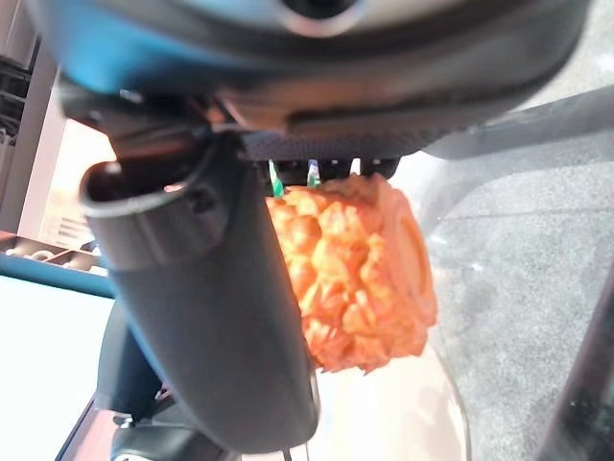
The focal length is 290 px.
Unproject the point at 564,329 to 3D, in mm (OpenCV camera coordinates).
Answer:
(428, 148, 474)

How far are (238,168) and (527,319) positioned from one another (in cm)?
64.9

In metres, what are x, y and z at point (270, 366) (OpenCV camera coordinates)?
(-0.010, 0.036, 0.082)

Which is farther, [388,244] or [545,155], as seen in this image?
[545,155]

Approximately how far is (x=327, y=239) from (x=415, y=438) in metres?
0.219

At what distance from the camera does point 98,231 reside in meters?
0.056

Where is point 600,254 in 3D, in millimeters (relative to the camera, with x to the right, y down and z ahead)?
(473, 22, 459)

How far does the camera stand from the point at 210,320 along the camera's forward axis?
0.225 feet

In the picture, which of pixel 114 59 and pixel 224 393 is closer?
pixel 114 59

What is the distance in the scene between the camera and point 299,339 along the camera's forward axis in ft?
0.291

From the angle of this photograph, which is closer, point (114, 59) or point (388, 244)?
point (114, 59)

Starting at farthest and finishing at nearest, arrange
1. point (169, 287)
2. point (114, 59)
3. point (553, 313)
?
point (553, 313)
point (169, 287)
point (114, 59)

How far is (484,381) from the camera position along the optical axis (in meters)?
0.569

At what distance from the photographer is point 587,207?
0.489 meters

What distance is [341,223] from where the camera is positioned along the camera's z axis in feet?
0.318

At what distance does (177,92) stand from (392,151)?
0.166 feet

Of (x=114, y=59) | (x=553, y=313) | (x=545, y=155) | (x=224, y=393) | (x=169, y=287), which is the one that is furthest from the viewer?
(x=545, y=155)

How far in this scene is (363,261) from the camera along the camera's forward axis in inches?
3.66

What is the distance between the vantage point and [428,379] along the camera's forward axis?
0.234 meters

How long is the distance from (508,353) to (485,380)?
74mm

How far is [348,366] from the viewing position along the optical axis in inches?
3.70

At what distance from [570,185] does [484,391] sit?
416mm

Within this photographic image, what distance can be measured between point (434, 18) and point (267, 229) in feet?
0.163
